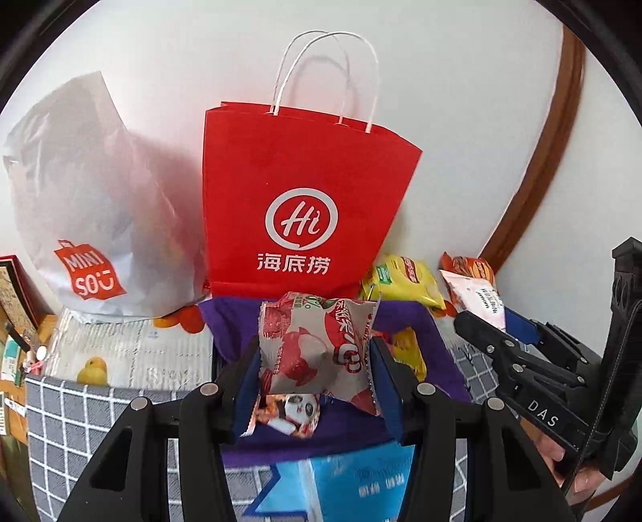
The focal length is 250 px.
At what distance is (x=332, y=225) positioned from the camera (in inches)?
11.51

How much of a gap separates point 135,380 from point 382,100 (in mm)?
513

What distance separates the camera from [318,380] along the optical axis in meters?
0.098

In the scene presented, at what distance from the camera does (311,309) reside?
11.7cm

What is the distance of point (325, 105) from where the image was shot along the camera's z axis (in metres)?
0.282

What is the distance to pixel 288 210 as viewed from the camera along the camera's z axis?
0.880ft

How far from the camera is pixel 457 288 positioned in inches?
6.82

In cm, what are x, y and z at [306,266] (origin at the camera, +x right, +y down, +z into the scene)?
(-1.3, -1.7, 32.9)

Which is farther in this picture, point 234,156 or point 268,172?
point 268,172

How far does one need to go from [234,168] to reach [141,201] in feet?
0.354

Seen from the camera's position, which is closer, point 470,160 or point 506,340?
point 506,340

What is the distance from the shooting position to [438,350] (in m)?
0.342

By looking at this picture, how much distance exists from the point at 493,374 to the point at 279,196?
1.558ft

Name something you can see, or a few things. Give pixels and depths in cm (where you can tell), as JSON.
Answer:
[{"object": "purple cloth", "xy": [289, 442], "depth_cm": 22.2}, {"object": "red-and-beige strawberry snack packet", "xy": [317, 349], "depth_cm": 10.0}, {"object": "blue packet", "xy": [357, 486], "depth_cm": 16.4}, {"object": "grey checked tablecloth", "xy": [80, 422]}, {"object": "white MINISO plastic bag", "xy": [88, 217]}, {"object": "red paper bag", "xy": [301, 201], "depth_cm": 26.2}]

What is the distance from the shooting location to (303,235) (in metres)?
0.296

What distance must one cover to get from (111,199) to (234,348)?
8.77 inches

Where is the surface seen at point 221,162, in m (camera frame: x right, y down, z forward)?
(-0.093, -0.114, 0.208)

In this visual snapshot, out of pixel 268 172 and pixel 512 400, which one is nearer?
pixel 512 400
